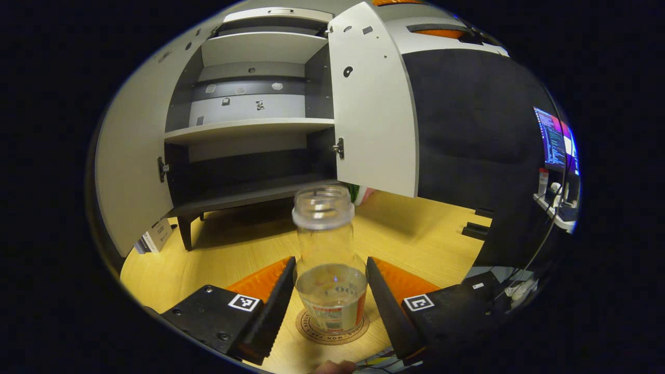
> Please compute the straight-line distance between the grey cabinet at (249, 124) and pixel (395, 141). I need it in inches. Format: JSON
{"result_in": 11.9}
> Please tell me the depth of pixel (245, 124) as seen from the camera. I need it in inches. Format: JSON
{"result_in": 11.9}
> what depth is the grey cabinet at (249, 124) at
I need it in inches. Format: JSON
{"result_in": 12.1}
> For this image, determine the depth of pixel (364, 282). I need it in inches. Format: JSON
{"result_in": 4.4}
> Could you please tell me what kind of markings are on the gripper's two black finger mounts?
Black-and-white square markers
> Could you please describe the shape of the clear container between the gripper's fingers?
It is a roughly cylindrical container that narrows to a round neck at the top.
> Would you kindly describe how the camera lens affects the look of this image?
Strong fisheye distortion with dark corners
